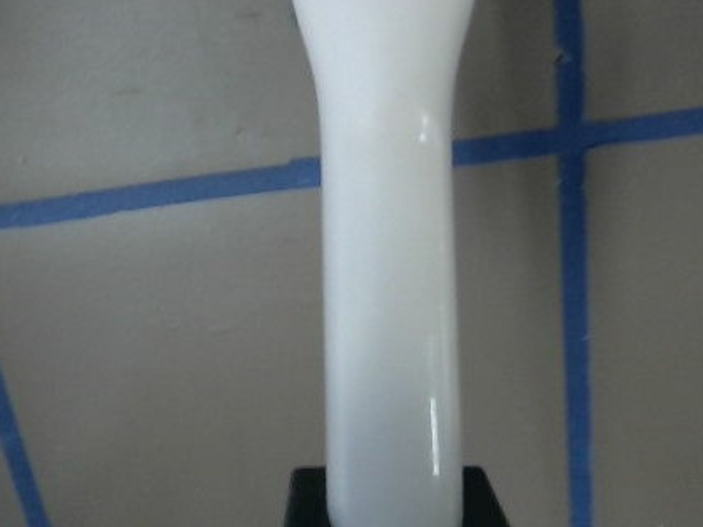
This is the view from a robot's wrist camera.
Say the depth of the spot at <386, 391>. The spot at <386, 391> sits about 0.129 metres away.
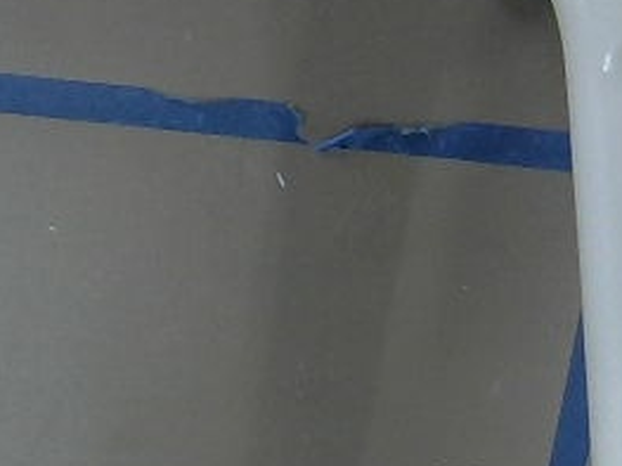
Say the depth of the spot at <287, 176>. The spot at <287, 176> sits about 0.283 metres away.
